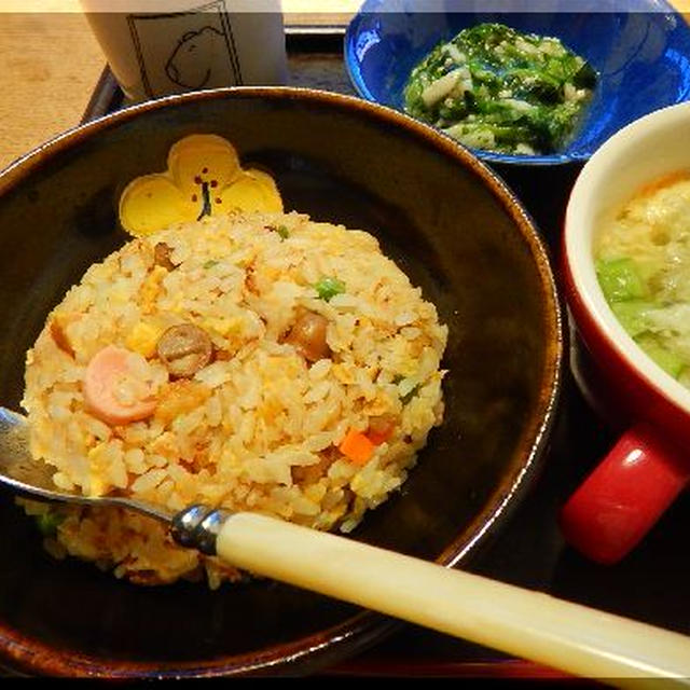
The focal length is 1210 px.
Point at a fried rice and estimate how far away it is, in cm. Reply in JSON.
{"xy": [233, 387], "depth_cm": 36.2}
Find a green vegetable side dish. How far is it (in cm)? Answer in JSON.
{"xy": [501, 91], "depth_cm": 47.0}
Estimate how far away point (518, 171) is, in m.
0.427
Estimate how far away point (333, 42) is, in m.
0.503
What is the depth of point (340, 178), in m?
0.414
